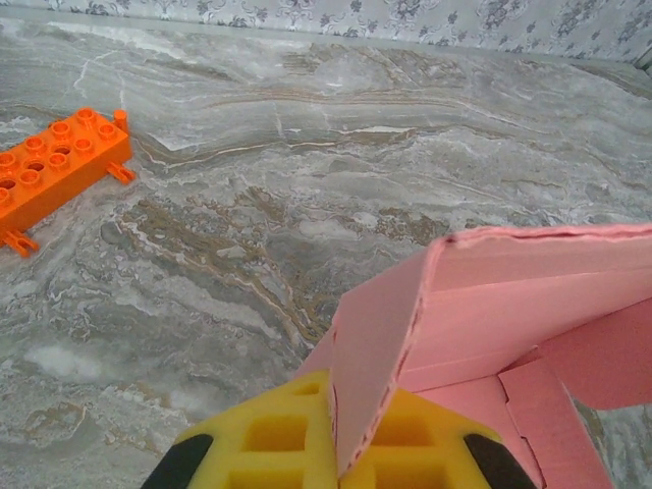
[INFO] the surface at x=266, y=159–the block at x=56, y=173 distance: 12.4 cm
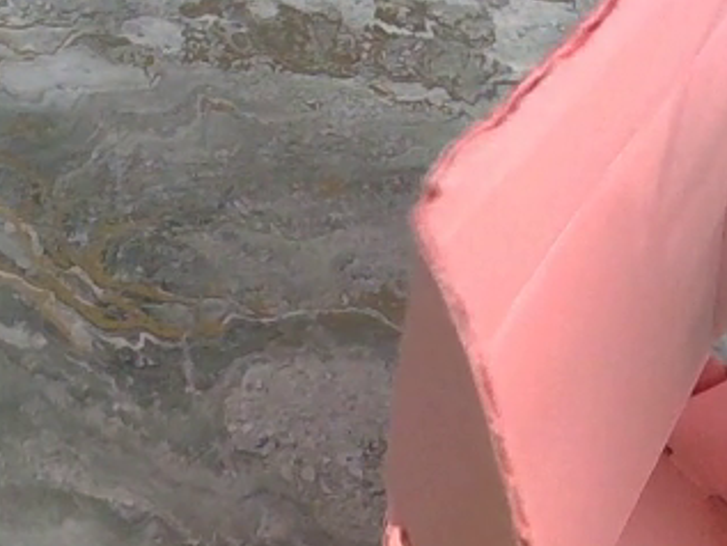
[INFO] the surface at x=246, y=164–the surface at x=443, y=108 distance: 7.9 cm
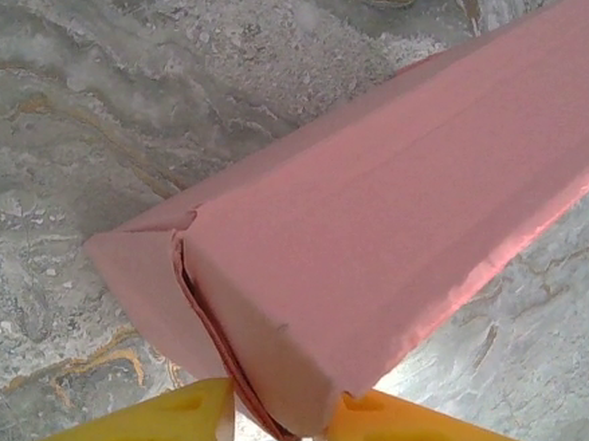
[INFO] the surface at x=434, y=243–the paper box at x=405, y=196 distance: 1.0 cm
